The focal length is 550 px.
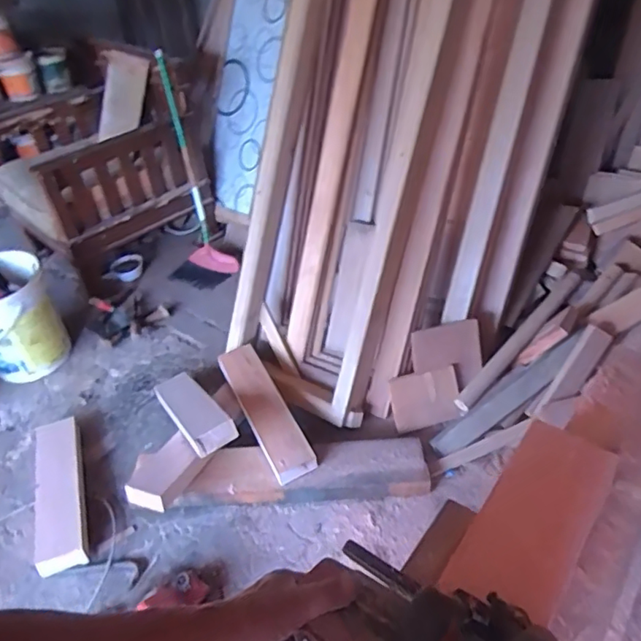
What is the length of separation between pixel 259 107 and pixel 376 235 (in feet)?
3.078

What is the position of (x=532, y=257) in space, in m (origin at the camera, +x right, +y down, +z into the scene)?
(0.705, -0.210, 1.824)

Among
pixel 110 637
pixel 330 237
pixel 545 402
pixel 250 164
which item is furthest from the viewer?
pixel 250 164

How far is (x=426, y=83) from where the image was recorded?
1.570m

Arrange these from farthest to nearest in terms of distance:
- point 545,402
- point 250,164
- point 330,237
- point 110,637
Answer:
point 250,164
point 330,237
point 545,402
point 110,637

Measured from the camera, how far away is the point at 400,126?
5.395 feet

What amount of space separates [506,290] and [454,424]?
455 millimetres

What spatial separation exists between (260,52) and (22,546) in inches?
77.94

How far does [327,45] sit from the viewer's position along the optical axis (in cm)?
175.2

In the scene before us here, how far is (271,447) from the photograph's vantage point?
5.023 feet

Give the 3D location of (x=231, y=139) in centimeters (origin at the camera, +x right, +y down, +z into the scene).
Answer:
(-38.9, -79.3, 240.8)

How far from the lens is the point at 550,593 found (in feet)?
2.148

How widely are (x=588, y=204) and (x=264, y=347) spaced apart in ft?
4.049

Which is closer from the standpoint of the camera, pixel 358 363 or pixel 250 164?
pixel 358 363

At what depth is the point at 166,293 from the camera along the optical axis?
90.80 inches

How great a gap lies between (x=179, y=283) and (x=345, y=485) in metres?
1.200

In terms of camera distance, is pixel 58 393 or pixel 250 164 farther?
pixel 250 164

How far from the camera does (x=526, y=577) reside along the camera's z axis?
0.661 m

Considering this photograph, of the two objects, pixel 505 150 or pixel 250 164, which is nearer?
pixel 505 150

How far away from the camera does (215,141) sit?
2.475 metres

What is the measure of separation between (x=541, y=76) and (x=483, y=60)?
18.0 centimetres

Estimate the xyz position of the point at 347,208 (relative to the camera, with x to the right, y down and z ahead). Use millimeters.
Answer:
(86, -362, 1774)

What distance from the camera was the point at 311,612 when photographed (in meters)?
0.481
